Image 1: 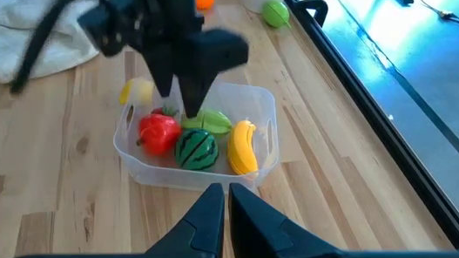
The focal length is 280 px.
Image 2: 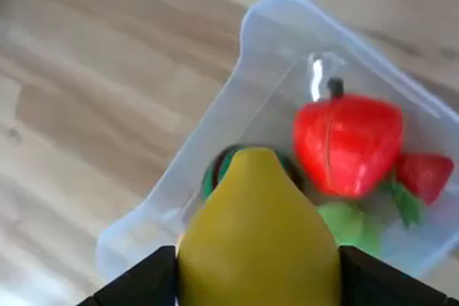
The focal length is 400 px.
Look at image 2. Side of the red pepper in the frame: right.
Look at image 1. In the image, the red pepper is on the left.
